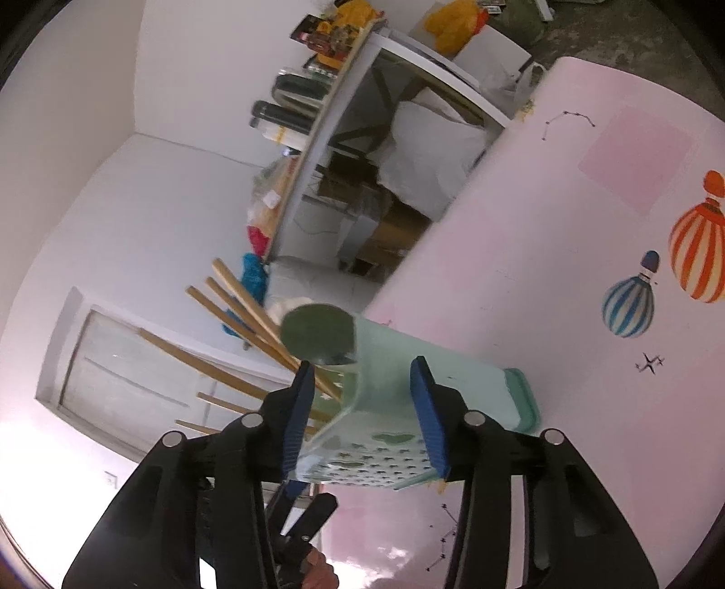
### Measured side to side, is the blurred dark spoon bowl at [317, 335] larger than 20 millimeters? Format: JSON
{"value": true}

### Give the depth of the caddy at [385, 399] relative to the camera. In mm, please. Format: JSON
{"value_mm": 119}

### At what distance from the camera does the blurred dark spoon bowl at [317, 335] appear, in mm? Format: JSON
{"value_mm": 133}

